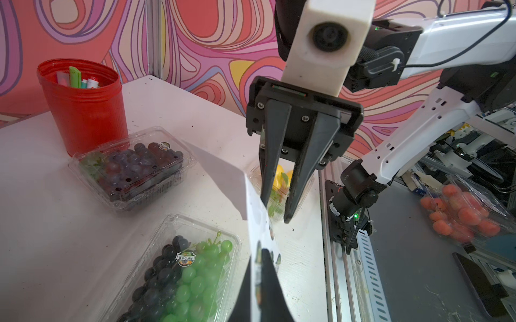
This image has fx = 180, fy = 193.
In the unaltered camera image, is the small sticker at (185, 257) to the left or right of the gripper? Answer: left
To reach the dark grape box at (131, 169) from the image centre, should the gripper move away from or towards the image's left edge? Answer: towards
